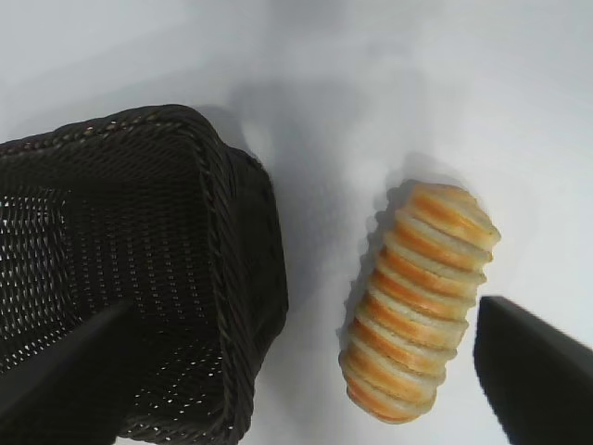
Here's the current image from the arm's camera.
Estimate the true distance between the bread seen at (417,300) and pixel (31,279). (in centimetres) Just about 31.2cm.
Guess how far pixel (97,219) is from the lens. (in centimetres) 39.0cm or so.
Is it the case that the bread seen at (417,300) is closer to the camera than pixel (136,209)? yes
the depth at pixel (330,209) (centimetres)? 32.6cm.
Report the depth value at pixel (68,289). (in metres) Pixel (68,289) sits about 0.406m away.
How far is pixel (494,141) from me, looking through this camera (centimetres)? Roughly 28.2cm.
